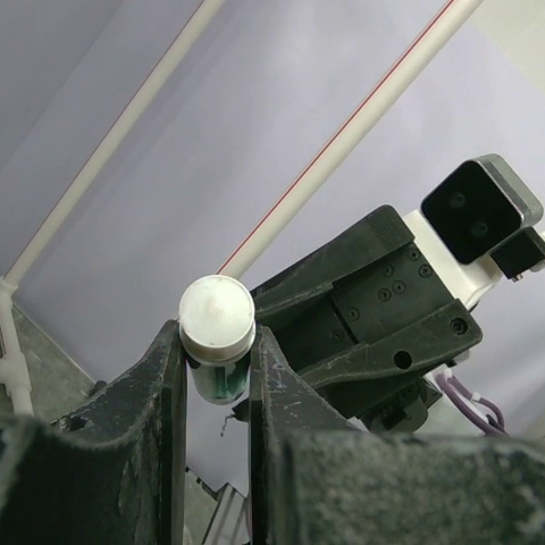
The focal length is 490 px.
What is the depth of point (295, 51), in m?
0.805
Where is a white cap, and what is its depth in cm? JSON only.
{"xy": [217, 324], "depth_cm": 11.2}
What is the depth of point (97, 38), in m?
0.852
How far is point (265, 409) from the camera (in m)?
0.084
